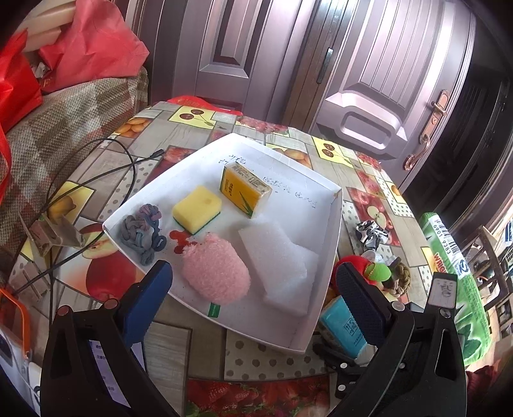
Is the yellow tissue pack seen at <245, 188> small enough across to fit a 5 inches opening? Reply YES or NO. -> YES
which of the white tray and the red plush apple does the camera see from farther away
Tell me briefly. -> The white tray sits farther back.
Find the distance between the yellow tissue pack seen at <245, 188> and the black-and-white scrunchie seen at <372, 231>. [inches] Tell me briefly. -> 9.4 inches
Please estimate how far the pink puff seen at <216, 273> lies from the white tray seen at <333, 231>. [inches] Tell me briefly. -> Just about 7.5 inches.
Give me the direct distance from the yellow sponge seen at <196, 208> to the red plush apple seen at <365, 269>. [inches] Tell me briefly. -> 9.3 inches or so.
The teal tissue pack seen at <341, 327> is how far from the camera? [inches] Tell me briefly. -> About 7.0 inches.
